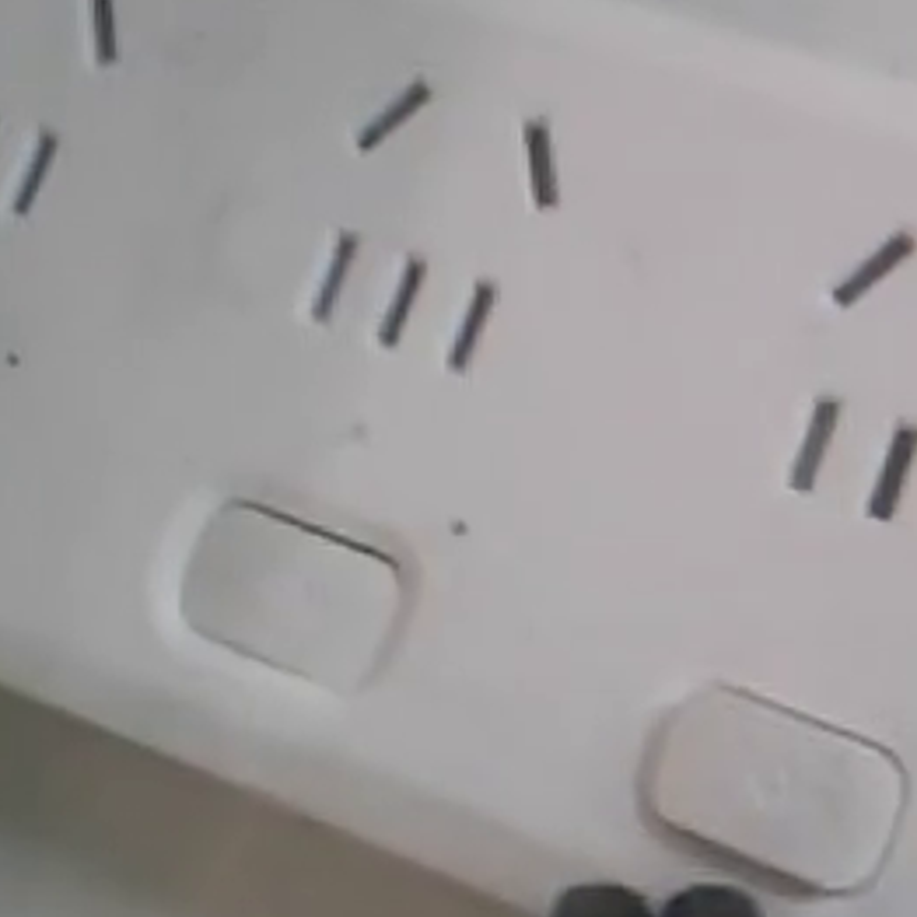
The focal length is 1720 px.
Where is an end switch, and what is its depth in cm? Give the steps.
Location: (775, 782)
Opposite edges: (655, 740), (890, 841)
Apparent span = sqrt((890 - 655)^2 + (841 - 740)^2) = 256 px
True span ≈ 1.8 cm
Distance from the camera = focal length * true span / apparent span = 1720 * 1.8 / 256 = 12.1 cm
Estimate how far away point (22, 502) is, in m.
0.14
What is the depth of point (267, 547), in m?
0.13
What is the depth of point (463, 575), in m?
0.13
